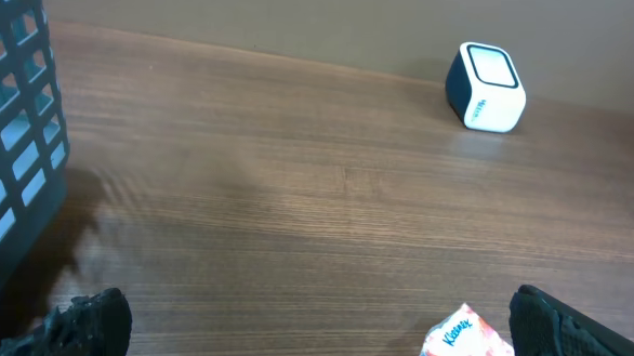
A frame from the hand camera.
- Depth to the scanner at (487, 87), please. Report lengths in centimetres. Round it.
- Maybe 49 centimetres.
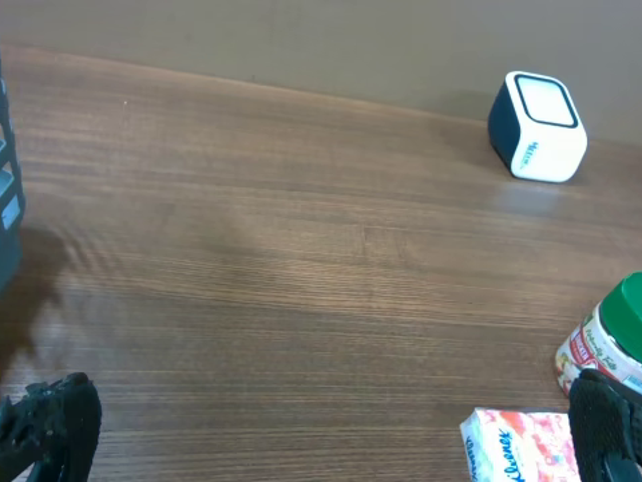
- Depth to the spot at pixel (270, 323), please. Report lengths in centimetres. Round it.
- Maybe 30 centimetres.
